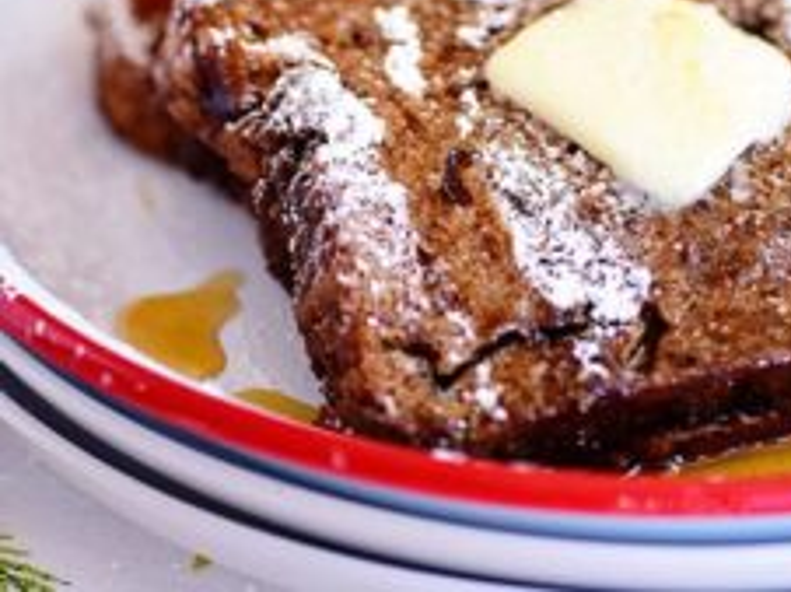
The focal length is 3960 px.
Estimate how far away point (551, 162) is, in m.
0.510
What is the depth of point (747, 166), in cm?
51.6
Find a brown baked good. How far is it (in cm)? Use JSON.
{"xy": [547, 232], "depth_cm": 50.0}
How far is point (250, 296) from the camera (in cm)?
52.0
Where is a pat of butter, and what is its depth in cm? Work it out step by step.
Pixel: (649, 85)
Endpoints: (498, 50), (789, 120)
Size in pixels = √((789 - 498)² + (120 - 50)²) = 299 px
Physical size ≈ 3.9 cm
Distance = focal length · physical size / size in pixels = 3960 · 3.9 / 299 = 51.7 cm
